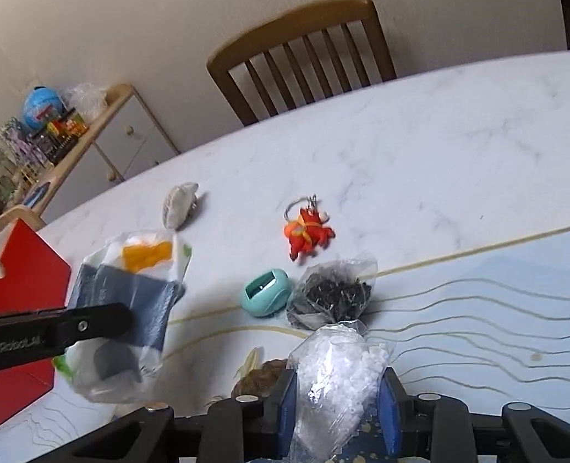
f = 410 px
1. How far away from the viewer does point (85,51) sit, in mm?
1118 mm.
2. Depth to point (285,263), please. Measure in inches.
13.0 in.
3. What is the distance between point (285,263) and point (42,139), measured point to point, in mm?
1039 mm.
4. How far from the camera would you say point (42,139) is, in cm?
102.6 cm.
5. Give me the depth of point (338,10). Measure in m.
0.892 m.
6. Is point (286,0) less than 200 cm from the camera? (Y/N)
Y.
